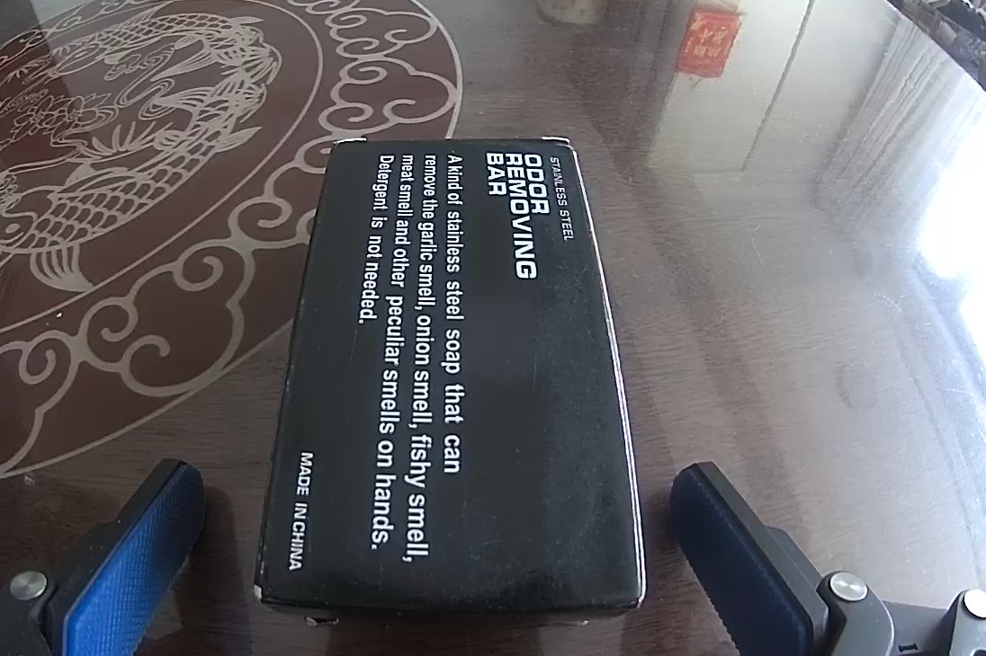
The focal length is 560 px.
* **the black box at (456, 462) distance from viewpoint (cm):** 8.1
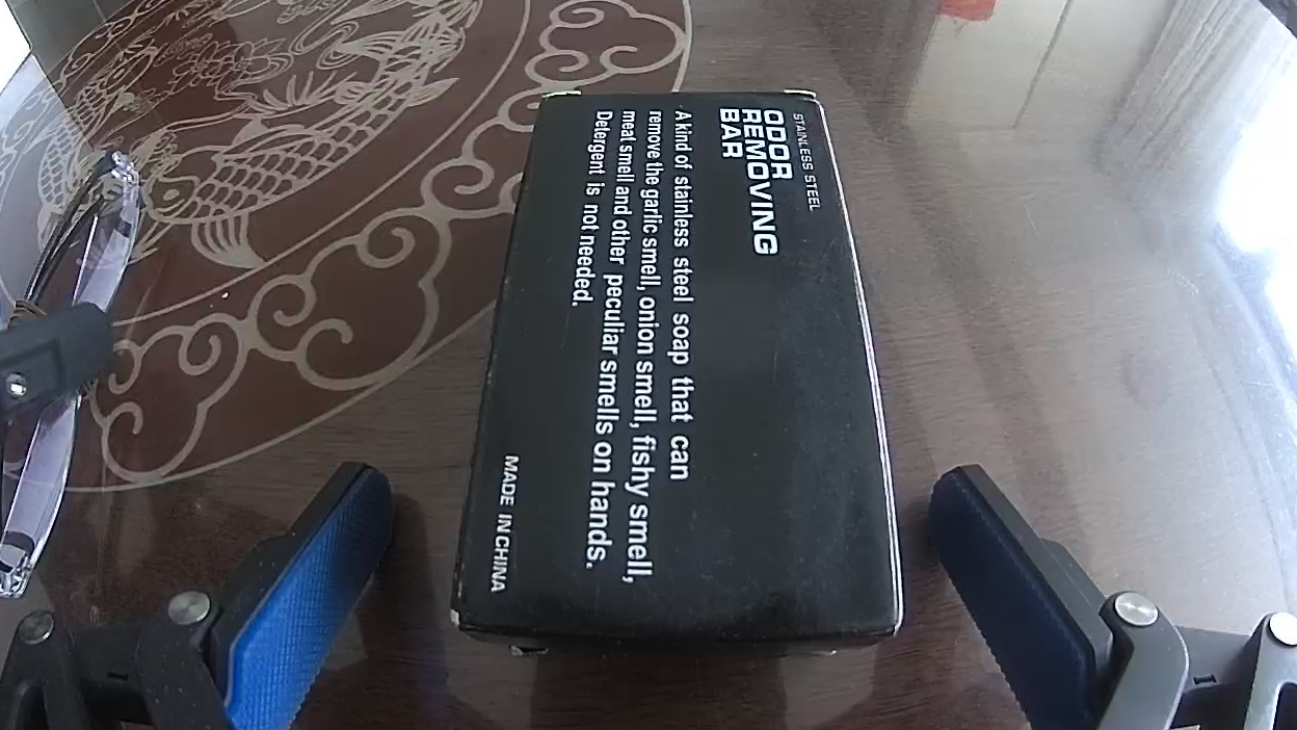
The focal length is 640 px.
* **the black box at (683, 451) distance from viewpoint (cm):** 8.2
